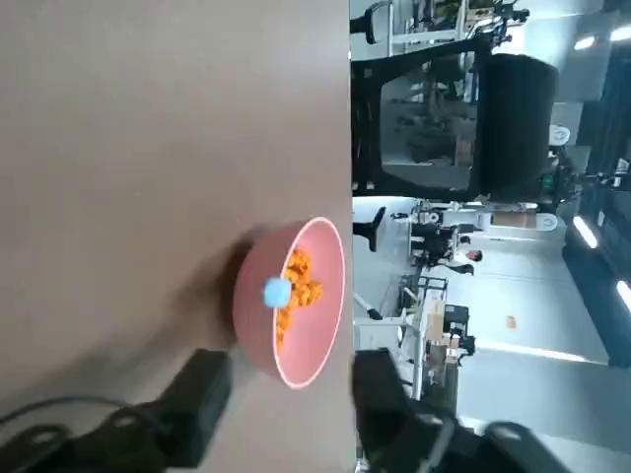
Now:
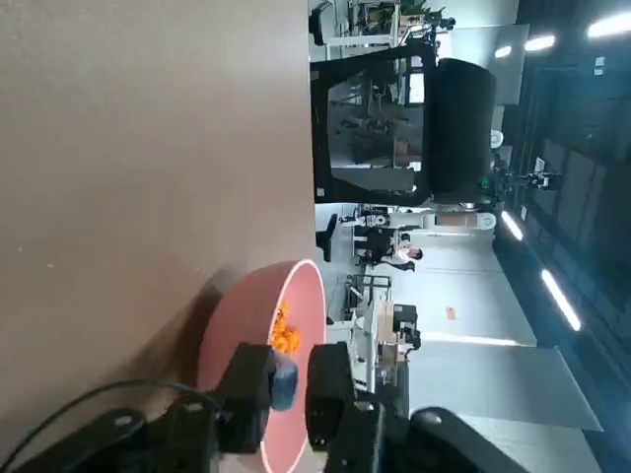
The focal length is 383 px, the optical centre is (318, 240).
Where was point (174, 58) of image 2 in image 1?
[223, 59]
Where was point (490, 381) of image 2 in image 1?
[552, 397]
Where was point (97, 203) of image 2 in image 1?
[166, 158]
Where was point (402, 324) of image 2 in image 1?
[453, 325]
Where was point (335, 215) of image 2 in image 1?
[384, 208]
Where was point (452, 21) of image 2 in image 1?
[525, 12]
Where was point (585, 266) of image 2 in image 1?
out of view
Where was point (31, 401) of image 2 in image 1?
[122, 278]
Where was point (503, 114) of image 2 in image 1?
[582, 111]
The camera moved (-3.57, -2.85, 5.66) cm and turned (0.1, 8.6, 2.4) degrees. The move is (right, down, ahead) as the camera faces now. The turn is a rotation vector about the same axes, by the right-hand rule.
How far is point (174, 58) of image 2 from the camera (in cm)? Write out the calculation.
In image 1: (223, 59)
Lens distortion: small
Corrected for the turn = (223, 59) rotated by (-0.1, -8.6, -2.4) degrees = (151, 56)
Parallax in x = 151 − 174 = -23 px
Pixels from centre = 151 − 318 = -167 px
Depth = (focal length × move right − pixels from centre × move ahead) ÷ parallax = (383 × (-3.57) − (-167) × 5.66) ÷ (-23) = (-1367.31 − (-945.22)) ÷ (-23) = -422.09 ÷ (-23) = 18.4 cm
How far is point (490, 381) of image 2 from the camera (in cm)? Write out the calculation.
In image 1: (552, 397)
Lens distortion: small
Corrected for the turn = (552, 397) rotated by (-0.1, -8.6, -2.4) degrees = (485, 378)
Parallax in x = 485 − 490 = -5 px, too small to triangulate
Depth ≈ 545.2 cm
